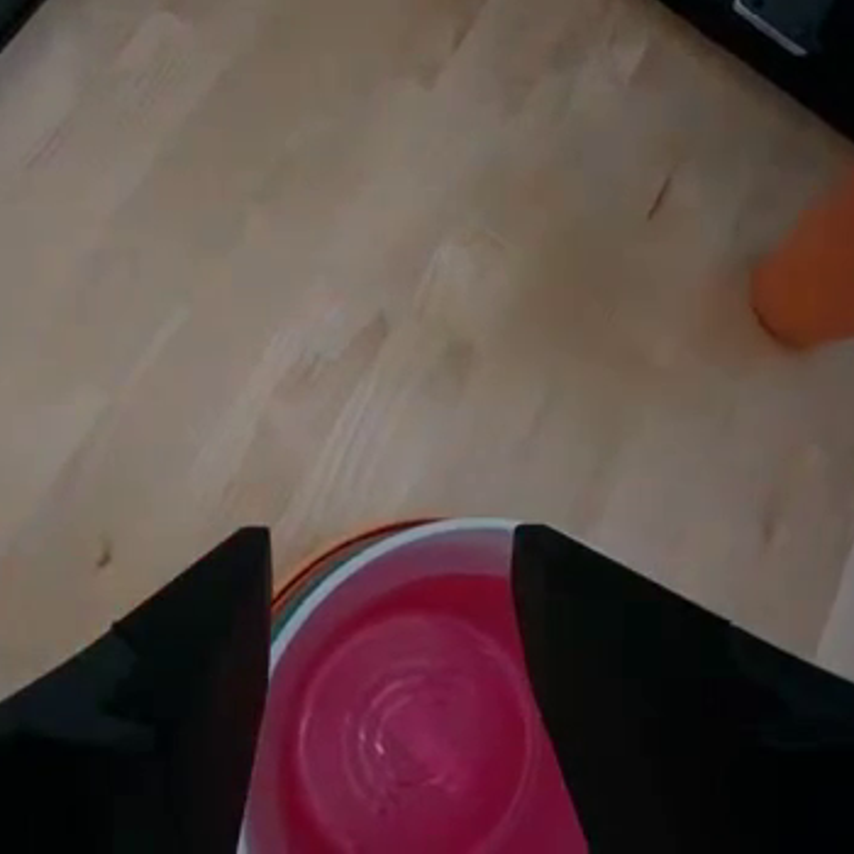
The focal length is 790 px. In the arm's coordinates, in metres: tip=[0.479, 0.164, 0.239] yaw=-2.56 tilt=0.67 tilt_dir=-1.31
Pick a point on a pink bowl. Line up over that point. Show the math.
Pink bowl: pixel (401, 706)
Going straight down, the gripper lands at: (211, 621)
Offset right in the picture ≈ 0.062 m
Offset up in the picture ≈ -0.030 m
Picture right, in the arm's axes = (cos(yaw), sin(yaw)) = (cos(-2.56), sin(-2.56)) = (-0.836, -0.549)
Picture up, in the arm's axes = (-sin(yaw), cos(yaw)) = (0.549, -0.836)
Move = offset right × picture right + offset up × picture up = 0.062 × (-0.836, -0.549) + (-0.030) × (0.549, -0.836) = (-0.068, -0.009) m
Goal = tip + move = (0.479, 0.164) + (-0.068, -0.009) = (0.411, 0.155) m
Distance to move = √((-0.068)² + (-0.009)²) = 0.069 m
Lined up before the move (within 0.02 m)? 0.069 ≥ 0.02, so no
